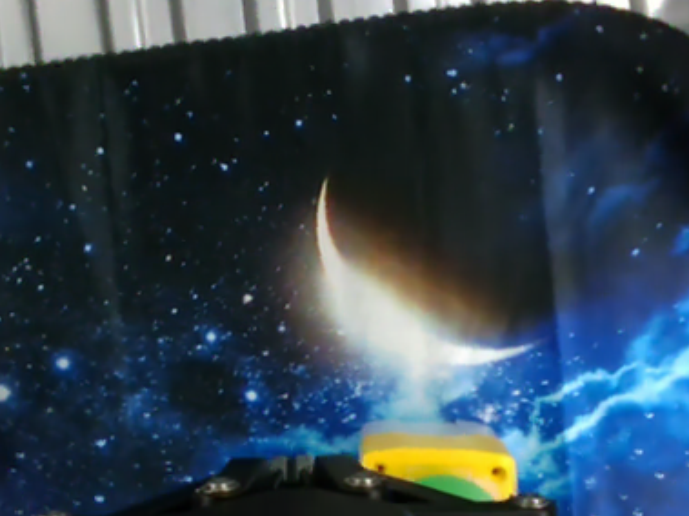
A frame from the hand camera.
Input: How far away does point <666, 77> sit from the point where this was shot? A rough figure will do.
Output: Close to 44 centimeters.
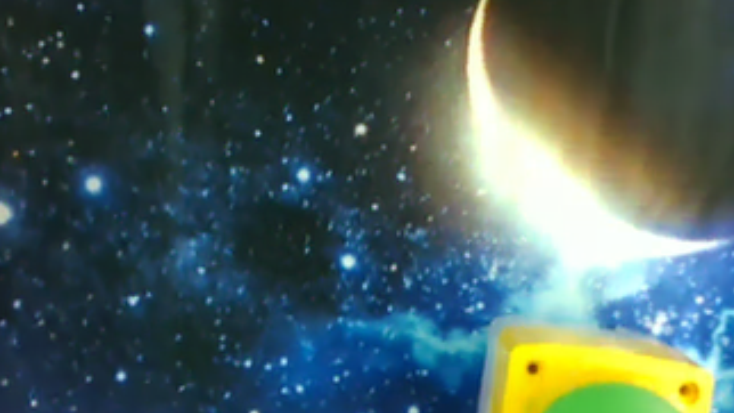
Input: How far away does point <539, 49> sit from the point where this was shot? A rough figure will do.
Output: Close to 41 centimeters.
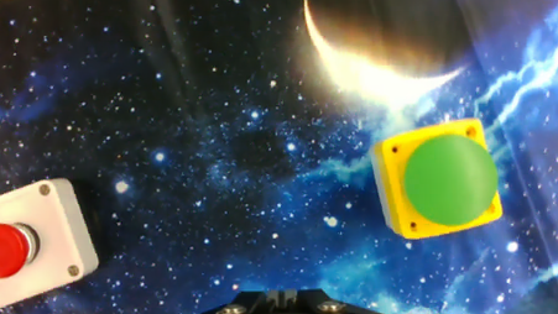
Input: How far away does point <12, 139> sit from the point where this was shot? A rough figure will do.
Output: Close to 45 centimeters.
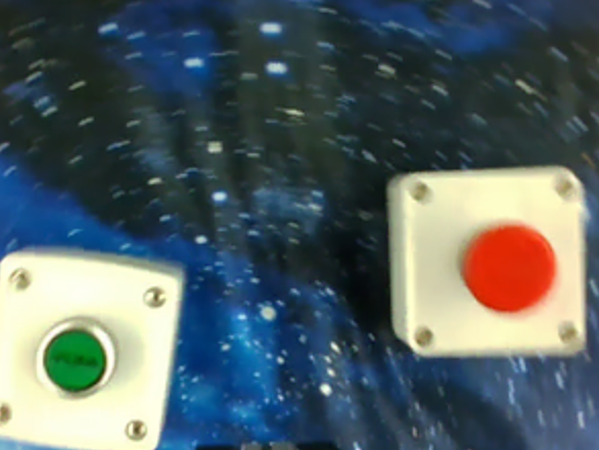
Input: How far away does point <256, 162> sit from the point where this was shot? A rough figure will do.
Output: Close to 43 centimeters.
